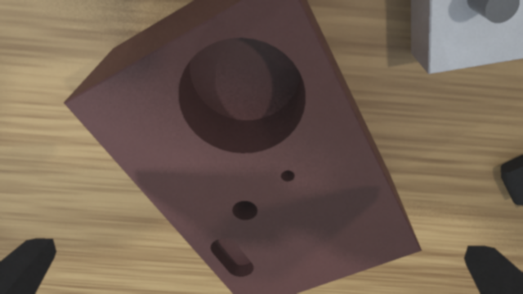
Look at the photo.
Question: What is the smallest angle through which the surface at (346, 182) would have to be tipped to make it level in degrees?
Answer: around 0 degrees

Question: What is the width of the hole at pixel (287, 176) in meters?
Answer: around 0.005 m

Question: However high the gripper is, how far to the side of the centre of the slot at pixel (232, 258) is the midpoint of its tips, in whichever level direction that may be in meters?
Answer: around 0.047 m

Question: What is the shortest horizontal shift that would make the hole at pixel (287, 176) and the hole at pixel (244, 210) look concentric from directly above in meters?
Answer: around 0.021 m

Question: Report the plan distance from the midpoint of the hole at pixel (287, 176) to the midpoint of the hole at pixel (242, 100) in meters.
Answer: around 0.032 m

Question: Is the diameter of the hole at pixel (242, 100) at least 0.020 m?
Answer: yes

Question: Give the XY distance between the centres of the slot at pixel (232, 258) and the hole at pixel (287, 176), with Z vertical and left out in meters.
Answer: around 0.044 m

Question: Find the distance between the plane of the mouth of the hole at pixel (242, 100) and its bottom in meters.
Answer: around 0.022 m

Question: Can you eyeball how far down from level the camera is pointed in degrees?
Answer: around 58 degrees

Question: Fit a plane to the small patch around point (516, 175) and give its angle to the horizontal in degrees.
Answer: around 6 degrees

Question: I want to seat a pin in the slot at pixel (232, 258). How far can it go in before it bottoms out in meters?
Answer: around 0.006 m

